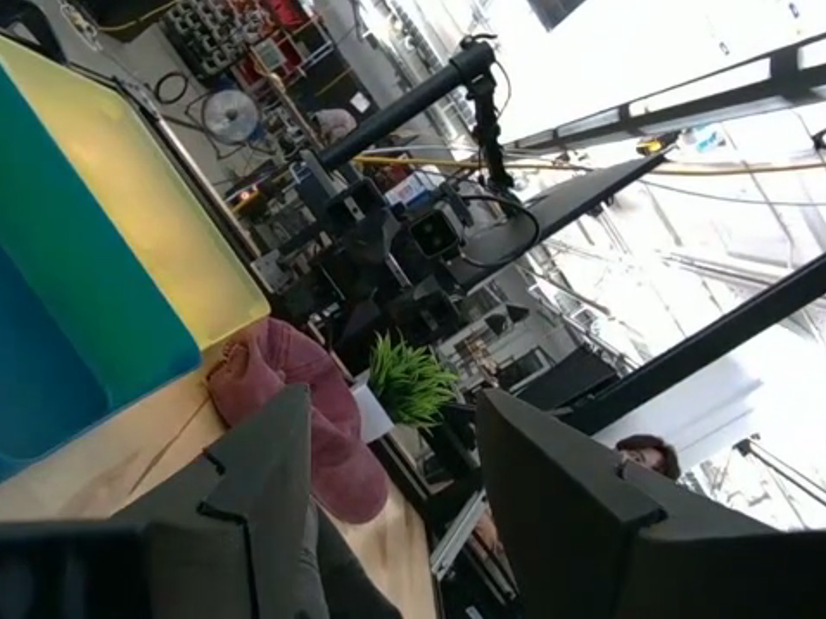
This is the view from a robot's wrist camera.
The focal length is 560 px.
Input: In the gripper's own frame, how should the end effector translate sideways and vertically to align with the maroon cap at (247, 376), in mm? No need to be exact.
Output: left: 103 mm, down: 168 mm
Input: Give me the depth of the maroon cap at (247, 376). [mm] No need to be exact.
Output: 501 mm
